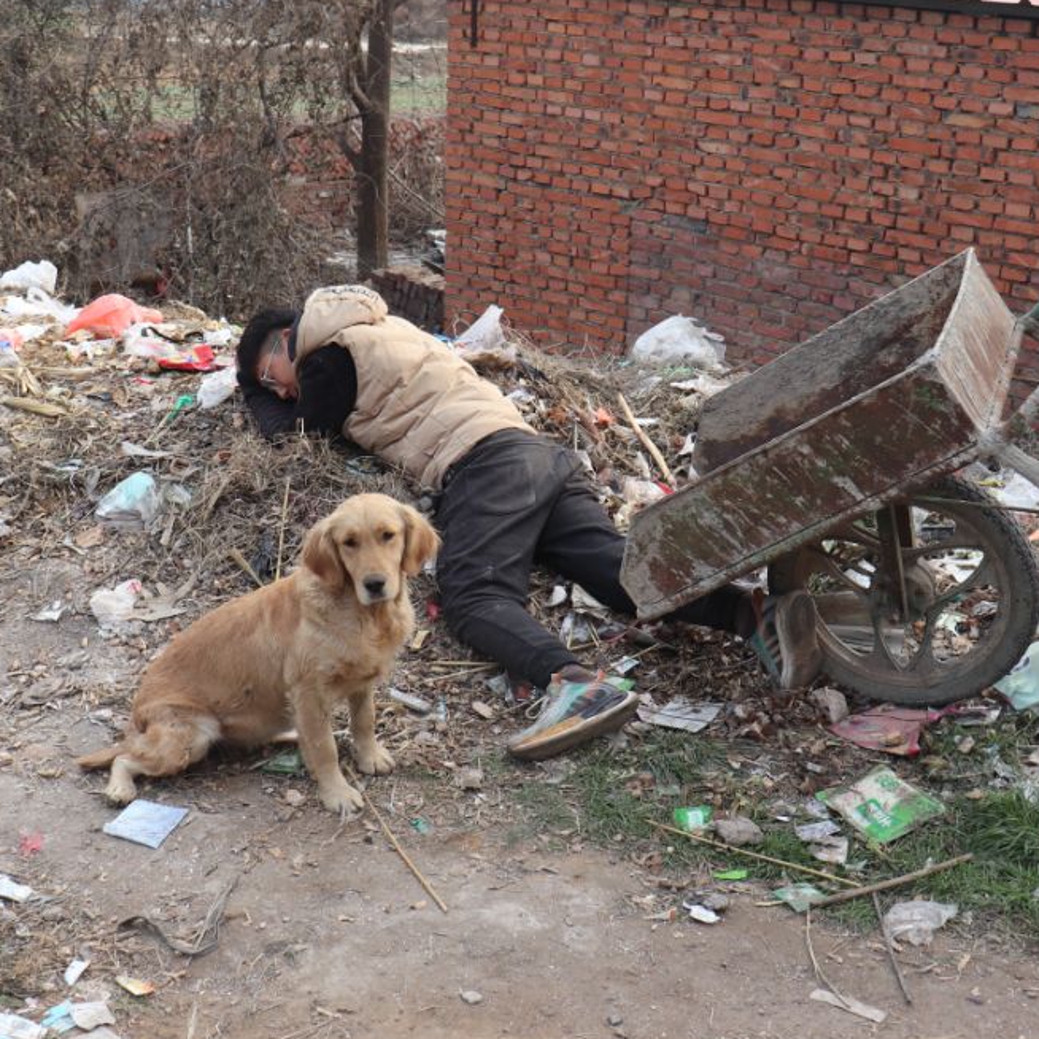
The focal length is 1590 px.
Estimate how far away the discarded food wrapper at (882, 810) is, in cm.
448.0
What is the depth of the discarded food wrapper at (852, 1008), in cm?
374.4
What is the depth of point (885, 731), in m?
4.84
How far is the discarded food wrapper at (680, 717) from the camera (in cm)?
502.3
